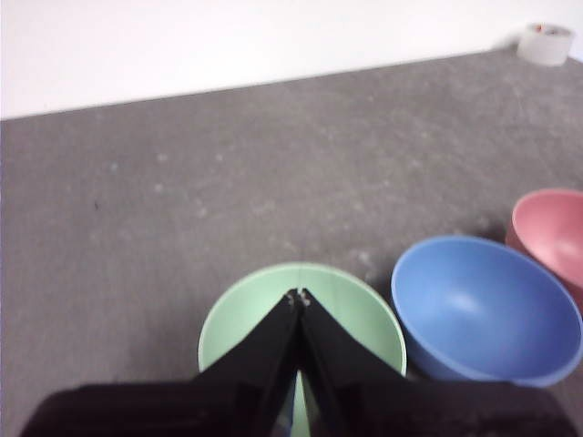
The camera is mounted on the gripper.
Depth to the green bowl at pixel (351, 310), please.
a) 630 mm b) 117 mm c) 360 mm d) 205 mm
c)
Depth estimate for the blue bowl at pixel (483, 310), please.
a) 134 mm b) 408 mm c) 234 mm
b)
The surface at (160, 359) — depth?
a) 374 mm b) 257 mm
a)
